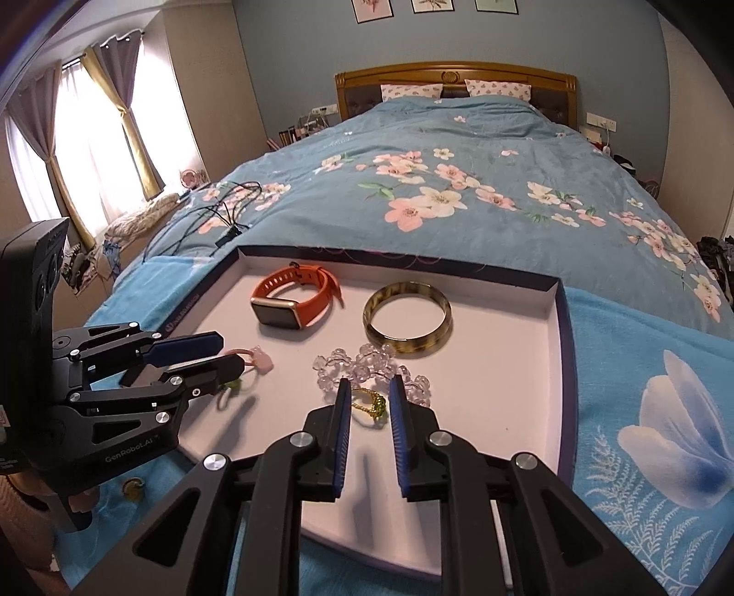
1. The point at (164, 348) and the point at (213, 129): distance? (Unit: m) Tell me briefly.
About 2.564 m.
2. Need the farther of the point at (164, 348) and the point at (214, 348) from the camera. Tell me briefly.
The point at (214, 348).
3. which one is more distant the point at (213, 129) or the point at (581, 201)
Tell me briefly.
The point at (213, 129), it's more distant.
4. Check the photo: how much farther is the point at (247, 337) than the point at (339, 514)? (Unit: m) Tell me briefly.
Looks like 0.096 m.
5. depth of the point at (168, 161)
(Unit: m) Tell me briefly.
1.666 m or so.
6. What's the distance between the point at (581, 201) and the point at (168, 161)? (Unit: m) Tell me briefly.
It comes to 2.725 m.
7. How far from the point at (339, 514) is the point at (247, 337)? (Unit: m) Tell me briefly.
Somewhere around 0.151 m.
